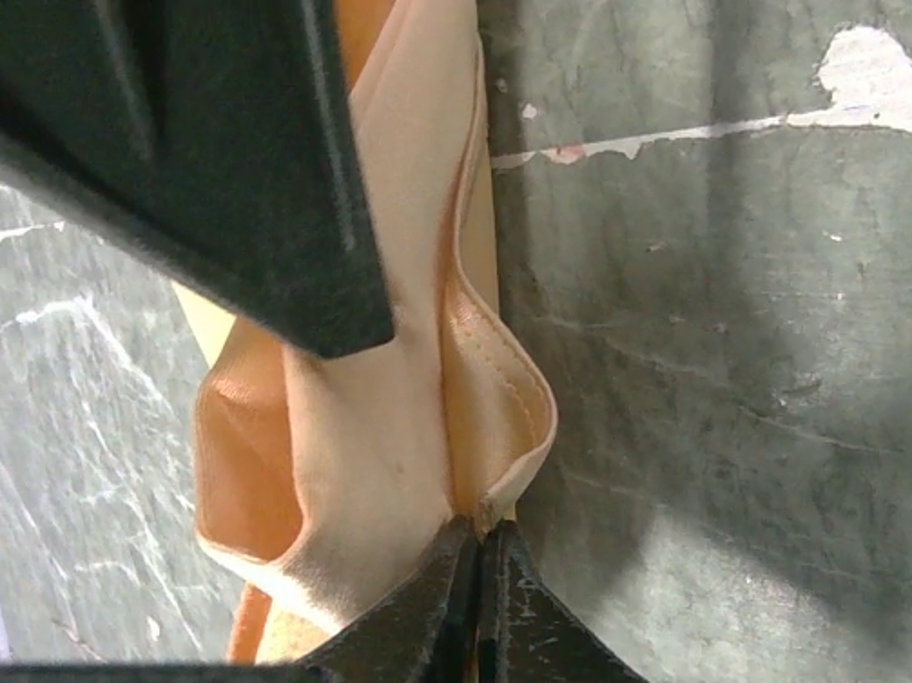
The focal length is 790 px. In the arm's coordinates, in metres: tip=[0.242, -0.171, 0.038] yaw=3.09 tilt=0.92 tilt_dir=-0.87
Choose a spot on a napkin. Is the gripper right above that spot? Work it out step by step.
Napkin: at (370, 435)
Going straight down, the gripper lands at: (581, 495)
Offset right in the picture: about -0.013 m
Offset up in the picture: about 0.019 m
Picture right, in the arm's axes = (cos(yaw), sin(yaw)) = (cos(3.09), sin(3.09)) = (-0.999, 0.052)
Picture up, in the arm's axes = (-sin(yaw), cos(yaw)) = (-0.052, -0.999)
Move = offset right * picture right + offset up * picture up = -0.013 * (-0.999, 0.052) + 0.019 * (-0.052, -0.999) = (0.012, -0.020) m
New position = tip + move = (0.242, -0.171) + (0.012, -0.020) = (0.254, -0.191) m
Length of the move = sqrt(0.012^2 + (-0.020)^2) = 0.023 m
Lined up (within 0.02 m)? 0.023 >= 0.02, so no
